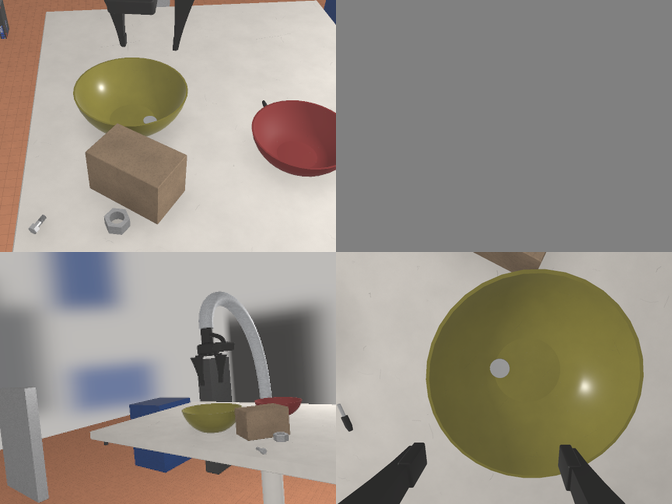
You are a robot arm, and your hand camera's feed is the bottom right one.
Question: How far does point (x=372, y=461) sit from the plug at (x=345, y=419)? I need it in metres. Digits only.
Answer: 0.072

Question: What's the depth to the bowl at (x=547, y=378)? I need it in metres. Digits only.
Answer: 0.251

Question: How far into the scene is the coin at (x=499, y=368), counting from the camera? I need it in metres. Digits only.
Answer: 0.247

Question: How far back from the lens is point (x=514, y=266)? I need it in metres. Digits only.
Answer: 0.199

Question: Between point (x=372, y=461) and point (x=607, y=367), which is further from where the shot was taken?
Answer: point (x=372, y=461)

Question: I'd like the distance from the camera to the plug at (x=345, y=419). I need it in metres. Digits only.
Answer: 0.273

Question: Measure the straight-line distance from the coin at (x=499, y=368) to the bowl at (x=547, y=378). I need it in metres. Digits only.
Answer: 0.059

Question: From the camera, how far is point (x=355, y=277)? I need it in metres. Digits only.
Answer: 0.234

